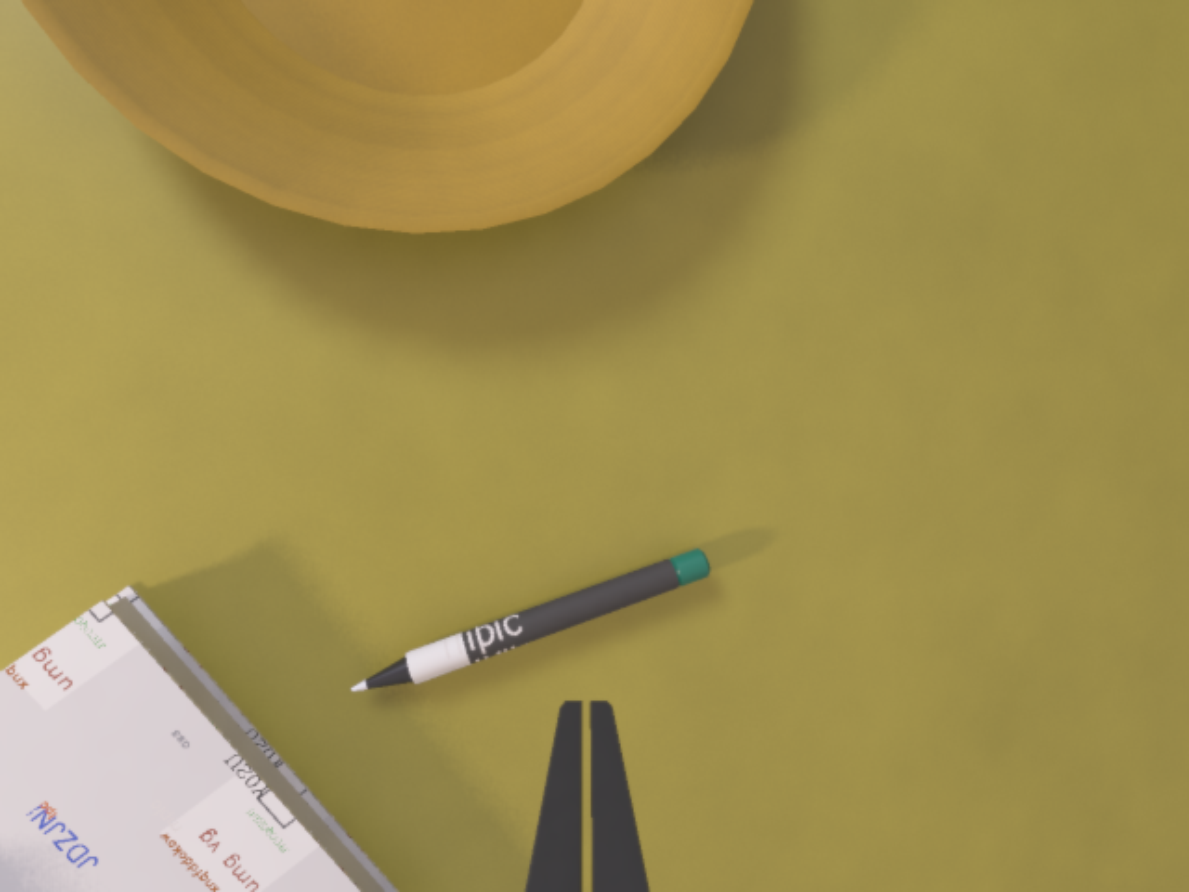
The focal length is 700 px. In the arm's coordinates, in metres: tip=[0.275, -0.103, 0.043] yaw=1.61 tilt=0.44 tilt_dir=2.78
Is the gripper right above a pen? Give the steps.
Pen: pixel (541, 621)
Spot straight below the gripper: (518, 550)
Offset right in the picture ~ 0.005 m
Offset up in the picture ~ -0.016 m
Picture right, in the arm's axes = (cos(yaw), sin(yaw)) = (cos(1.61), sin(1.61)) = (-0.039, 0.999)
Picture up, in the arm's axes = (-sin(yaw), cos(yaw)) = (-0.999, -0.039)
Move = offset right * picture right + offset up * picture up = 0.005 * (-0.039, 0.999) + (-0.016) * (-0.999, -0.039) = (0.016, 0.006) m
Target = tip + move = (0.275, -0.103) + (0.016, 0.006) = (0.291, -0.097) m
Length of the move = sqrt(0.016**2 + 0.006**2) = 0.017 m
Lined up (within 0.02 m)? 0.017 < 0.02, so yes
